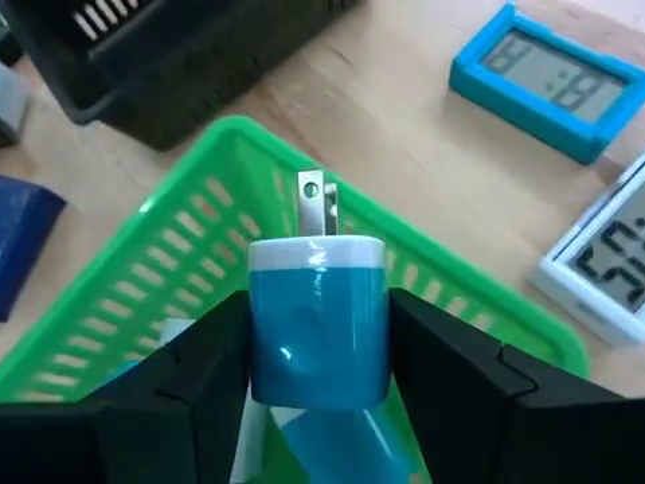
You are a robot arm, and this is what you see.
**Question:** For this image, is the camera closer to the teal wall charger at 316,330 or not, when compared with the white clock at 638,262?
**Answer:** yes

